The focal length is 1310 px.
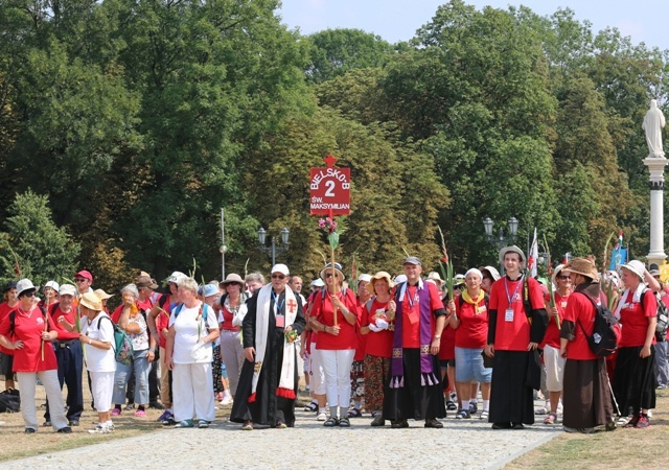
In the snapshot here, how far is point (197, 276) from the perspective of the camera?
165ft

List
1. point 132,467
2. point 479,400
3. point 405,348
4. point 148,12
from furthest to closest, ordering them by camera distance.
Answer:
point 148,12, point 479,400, point 405,348, point 132,467

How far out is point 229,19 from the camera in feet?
159

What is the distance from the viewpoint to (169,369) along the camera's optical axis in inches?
641

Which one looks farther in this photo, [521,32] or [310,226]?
[521,32]

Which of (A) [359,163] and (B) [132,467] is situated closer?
(B) [132,467]

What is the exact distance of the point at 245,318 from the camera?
51.8 ft

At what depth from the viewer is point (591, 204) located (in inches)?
2274

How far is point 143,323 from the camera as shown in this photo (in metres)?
18.1

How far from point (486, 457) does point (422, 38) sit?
163 feet

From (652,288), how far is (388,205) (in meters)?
36.1

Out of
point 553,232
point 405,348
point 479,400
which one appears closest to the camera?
point 405,348

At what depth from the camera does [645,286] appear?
50.5 feet

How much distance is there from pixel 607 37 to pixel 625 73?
696 centimetres

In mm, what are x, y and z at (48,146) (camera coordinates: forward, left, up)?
(43312, 9445, 2918)

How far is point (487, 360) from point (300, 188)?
3390 cm

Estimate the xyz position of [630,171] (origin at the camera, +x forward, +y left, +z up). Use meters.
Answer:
(69.19, -15.64, 3.34)

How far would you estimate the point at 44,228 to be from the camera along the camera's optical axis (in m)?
42.1

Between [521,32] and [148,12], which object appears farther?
[521,32]

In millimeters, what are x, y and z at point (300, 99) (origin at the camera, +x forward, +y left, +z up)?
(50125, 1299, 5176)

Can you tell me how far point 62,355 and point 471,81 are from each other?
4256 cm

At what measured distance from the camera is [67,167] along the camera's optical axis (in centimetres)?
4447

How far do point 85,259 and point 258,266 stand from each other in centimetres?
646
